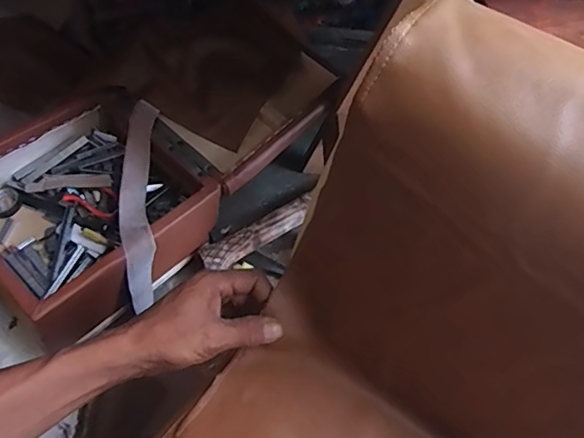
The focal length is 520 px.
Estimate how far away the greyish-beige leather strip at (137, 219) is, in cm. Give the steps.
Edges: (139, 100), (136, 313)
Physical size ≈ 30.2 cm
Size in pixels = √((139 − 136)² + (313 − 100)²) = 213 px
Distance = focal length × physical size / size in pixels = 520 × 30.2 / 213 = 73.7 cm
